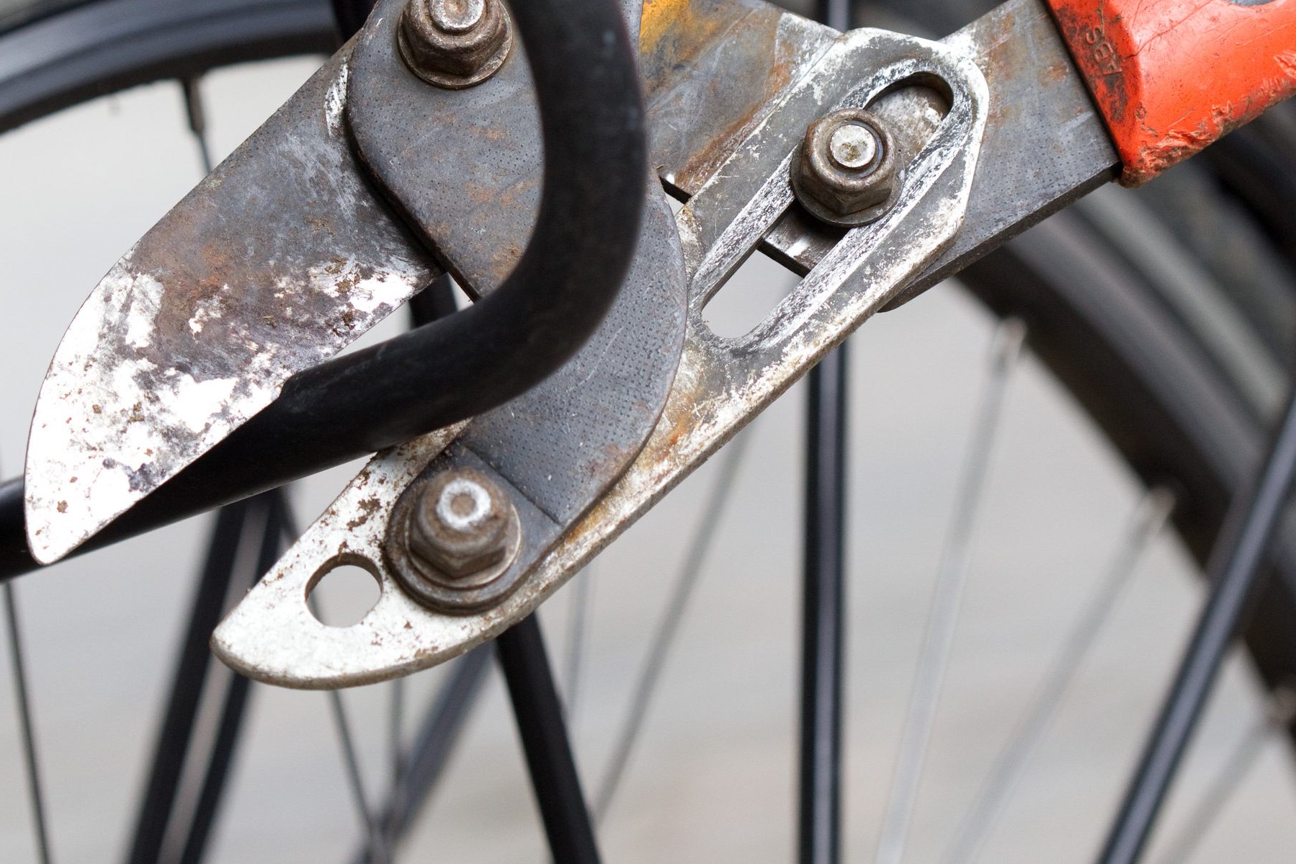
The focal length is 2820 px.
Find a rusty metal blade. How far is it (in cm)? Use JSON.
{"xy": [215, 317], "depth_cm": 32.1}
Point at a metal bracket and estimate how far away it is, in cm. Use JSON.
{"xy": [696, 388], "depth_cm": 33.4}
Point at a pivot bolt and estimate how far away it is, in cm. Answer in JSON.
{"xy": [462, 528], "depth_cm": 31.6}
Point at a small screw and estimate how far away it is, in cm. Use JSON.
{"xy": [454, 31], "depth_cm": 32.6}
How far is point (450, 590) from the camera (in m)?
0.32
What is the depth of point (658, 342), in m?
0.33
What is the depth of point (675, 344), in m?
0.33
